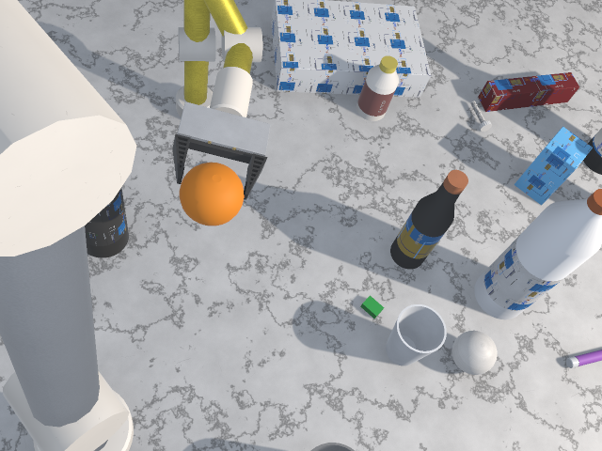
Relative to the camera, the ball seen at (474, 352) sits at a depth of 94.5 cm.
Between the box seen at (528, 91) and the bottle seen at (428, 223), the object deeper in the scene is the box.
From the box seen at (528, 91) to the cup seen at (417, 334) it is 57.1 cm.
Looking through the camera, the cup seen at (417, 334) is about 98.4 cm away.
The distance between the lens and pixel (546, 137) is 126.4 cm.
